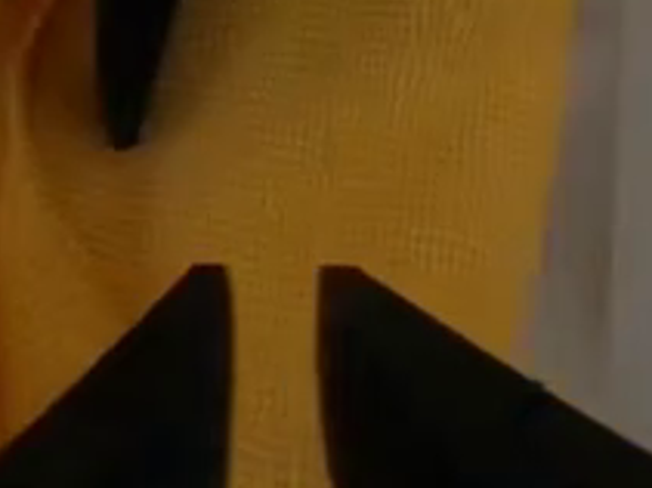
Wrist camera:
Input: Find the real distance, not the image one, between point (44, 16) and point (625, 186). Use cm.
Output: About 10.3 centimeters.
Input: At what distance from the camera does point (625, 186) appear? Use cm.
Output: About 18.1 centimeters.
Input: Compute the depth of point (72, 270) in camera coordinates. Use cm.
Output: About 14.1 centimeters.
